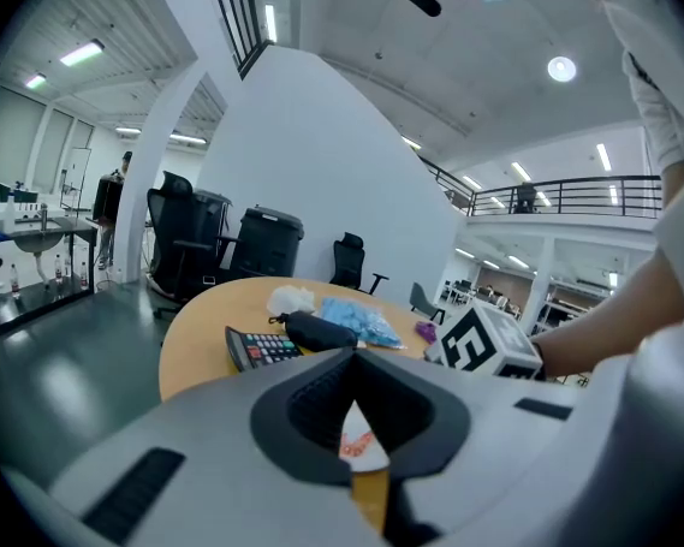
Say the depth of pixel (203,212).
Approximately 134 centimeters.
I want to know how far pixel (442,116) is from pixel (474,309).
Approximately 554 centimeters.
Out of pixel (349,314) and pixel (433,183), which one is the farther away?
Pixel (433,183).
